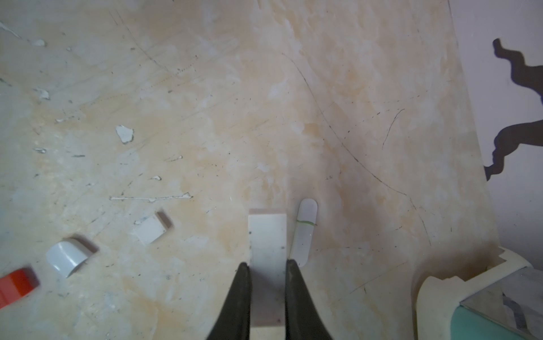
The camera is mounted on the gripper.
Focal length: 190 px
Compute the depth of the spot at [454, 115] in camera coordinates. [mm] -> 269 millimetres
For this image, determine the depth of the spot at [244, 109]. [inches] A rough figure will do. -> 7 inches
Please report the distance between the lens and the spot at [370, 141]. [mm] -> 222 millimetres
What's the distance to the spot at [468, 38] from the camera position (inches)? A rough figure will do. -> 11 inches
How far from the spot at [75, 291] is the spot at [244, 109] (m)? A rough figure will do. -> 0.18 metres
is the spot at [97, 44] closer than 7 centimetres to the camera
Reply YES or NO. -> NO
